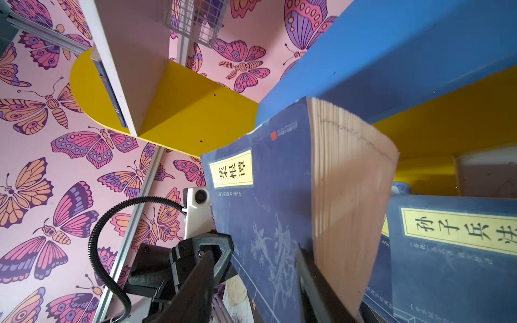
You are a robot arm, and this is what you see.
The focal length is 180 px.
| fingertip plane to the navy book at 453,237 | 63 mm |
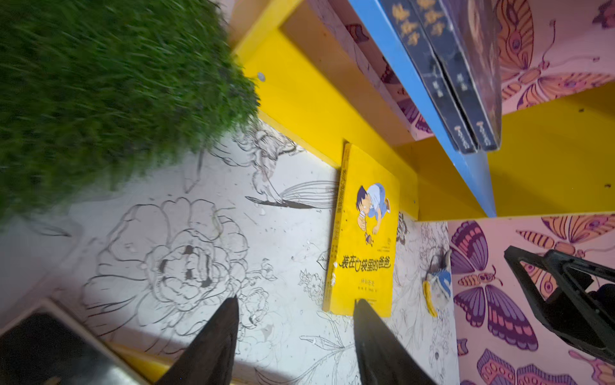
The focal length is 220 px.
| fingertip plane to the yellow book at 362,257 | 165 mm |
